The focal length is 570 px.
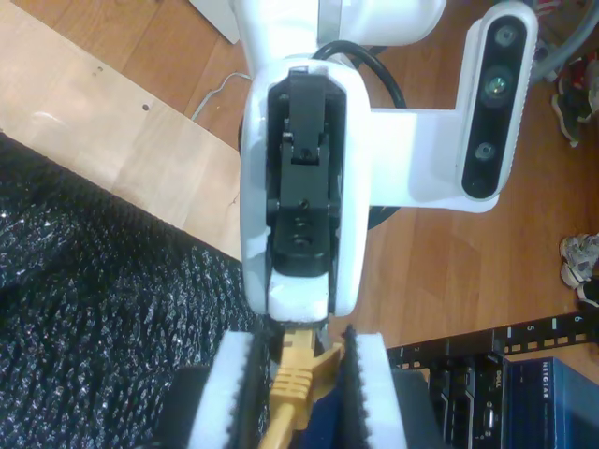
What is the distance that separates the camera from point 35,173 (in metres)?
0.466

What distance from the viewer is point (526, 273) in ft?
8.835

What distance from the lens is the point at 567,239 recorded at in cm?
294.6

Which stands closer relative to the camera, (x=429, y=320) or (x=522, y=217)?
(x=429, y=320)

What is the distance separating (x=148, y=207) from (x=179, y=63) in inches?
49.74

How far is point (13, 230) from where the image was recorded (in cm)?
44.5

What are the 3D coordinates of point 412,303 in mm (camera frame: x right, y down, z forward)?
(396, 304, 2137)

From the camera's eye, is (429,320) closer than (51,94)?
No

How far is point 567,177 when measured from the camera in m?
3.248

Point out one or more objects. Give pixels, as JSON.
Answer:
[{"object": "yellow boot", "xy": [298, 375]}]

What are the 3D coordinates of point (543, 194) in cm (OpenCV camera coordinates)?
(124.1, -14.9, 300.9)

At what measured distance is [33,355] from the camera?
0.433 m

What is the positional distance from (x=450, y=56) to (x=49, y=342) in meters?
2.654

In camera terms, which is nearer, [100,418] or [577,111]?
[100,418]

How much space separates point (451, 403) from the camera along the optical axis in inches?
20.85

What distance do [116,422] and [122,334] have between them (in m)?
0.069

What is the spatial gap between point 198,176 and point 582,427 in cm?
47.7

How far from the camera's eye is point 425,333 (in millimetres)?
2133
